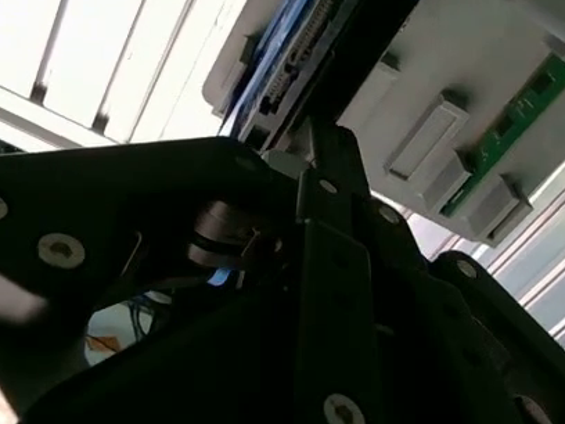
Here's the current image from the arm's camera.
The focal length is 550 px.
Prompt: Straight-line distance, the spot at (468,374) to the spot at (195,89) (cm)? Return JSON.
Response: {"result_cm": 26.9}

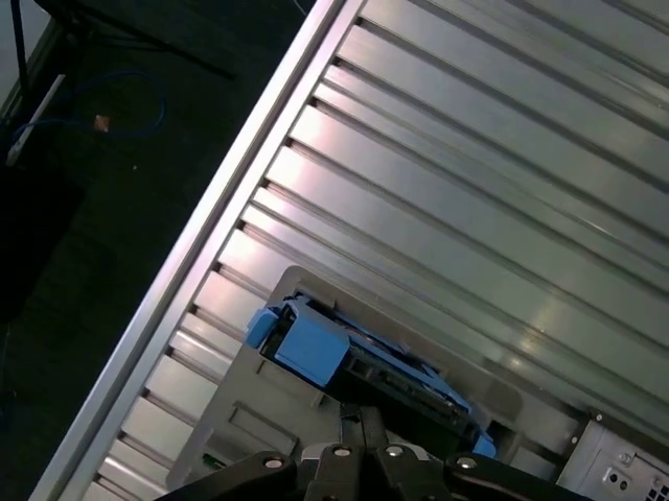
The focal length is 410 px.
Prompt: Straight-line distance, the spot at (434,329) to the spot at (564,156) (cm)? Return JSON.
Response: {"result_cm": 17.9}

